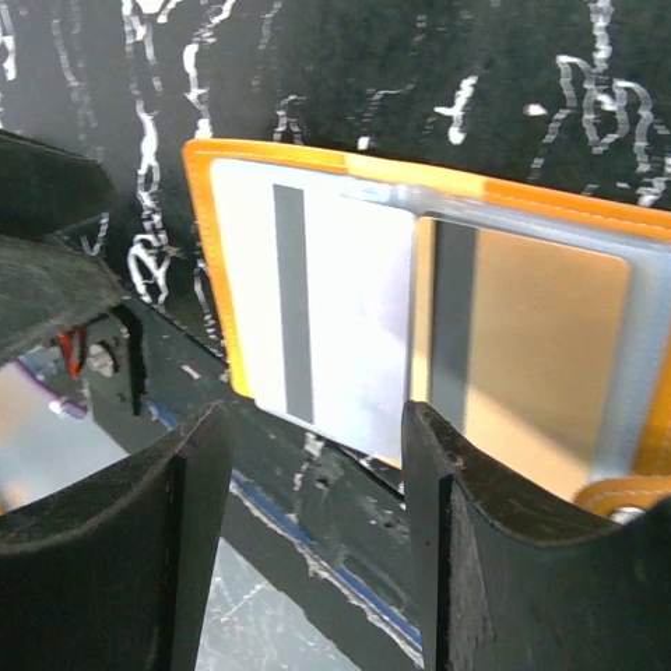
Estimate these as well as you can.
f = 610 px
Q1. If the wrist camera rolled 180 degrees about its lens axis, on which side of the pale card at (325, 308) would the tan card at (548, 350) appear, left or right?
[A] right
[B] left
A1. [B] left

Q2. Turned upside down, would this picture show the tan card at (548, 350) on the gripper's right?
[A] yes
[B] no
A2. [B] no

